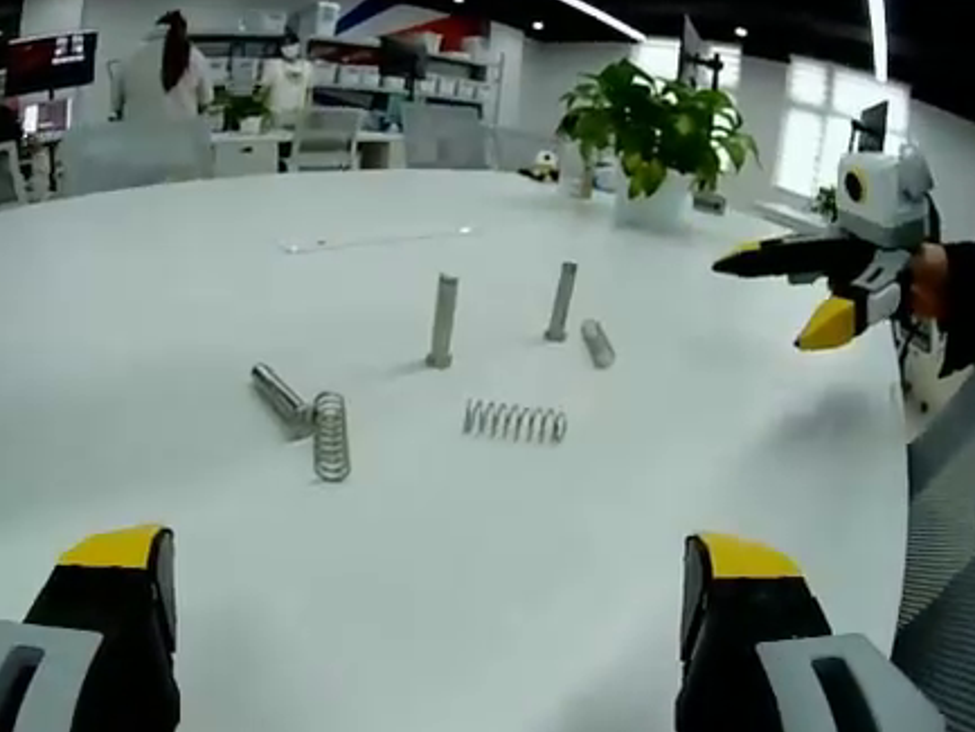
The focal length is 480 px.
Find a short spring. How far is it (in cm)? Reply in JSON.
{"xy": [487, 417], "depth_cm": 25.1}
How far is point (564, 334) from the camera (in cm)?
35.0
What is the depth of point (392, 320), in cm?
35.5
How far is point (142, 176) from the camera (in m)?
1.013
